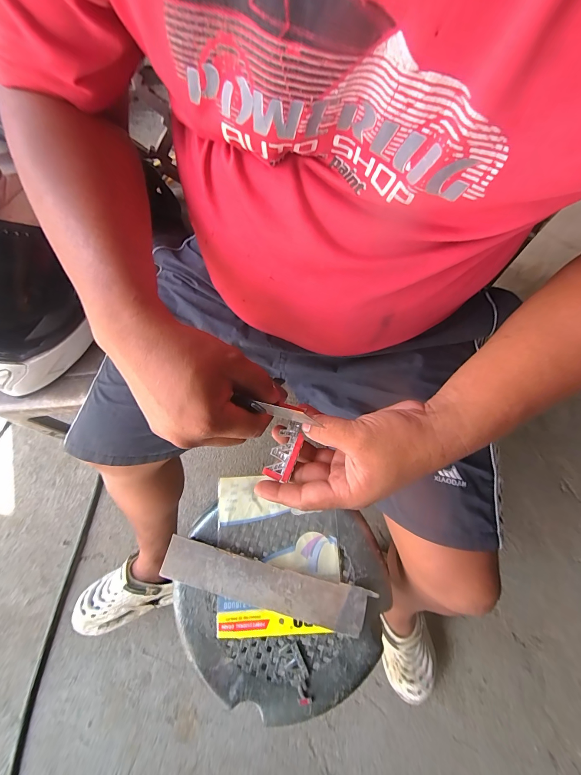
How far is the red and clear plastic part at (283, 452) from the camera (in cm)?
30.4
